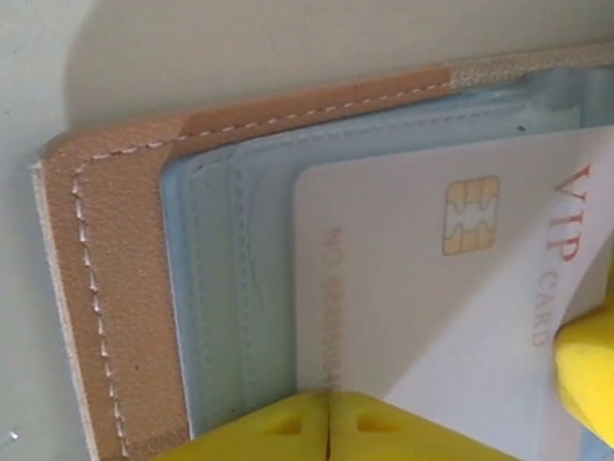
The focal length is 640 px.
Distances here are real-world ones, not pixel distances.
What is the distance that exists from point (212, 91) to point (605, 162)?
0.062 meters

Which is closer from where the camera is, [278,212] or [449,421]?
[278,212]

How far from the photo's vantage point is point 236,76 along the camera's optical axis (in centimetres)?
7.6

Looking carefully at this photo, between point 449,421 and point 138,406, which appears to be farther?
point 449,421

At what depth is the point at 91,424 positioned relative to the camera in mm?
82

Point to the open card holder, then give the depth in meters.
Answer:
(115, 287), 0.074 meters

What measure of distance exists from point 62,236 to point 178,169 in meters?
0.015

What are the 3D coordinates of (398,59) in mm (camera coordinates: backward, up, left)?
(-88, 24, -13)

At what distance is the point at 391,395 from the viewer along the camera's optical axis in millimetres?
99

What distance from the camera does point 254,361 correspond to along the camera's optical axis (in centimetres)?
8.6

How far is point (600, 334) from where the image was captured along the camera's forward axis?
0.101 meters

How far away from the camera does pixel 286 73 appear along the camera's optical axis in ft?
0.261

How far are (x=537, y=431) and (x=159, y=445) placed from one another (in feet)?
0.233

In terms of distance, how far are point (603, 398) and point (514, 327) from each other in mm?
18

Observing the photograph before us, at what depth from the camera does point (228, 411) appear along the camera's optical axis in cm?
8.8

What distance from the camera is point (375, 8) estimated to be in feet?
0.273

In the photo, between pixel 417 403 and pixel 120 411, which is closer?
pixel 120 411

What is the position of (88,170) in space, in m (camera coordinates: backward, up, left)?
(-0.069, 0.007, 0.024)
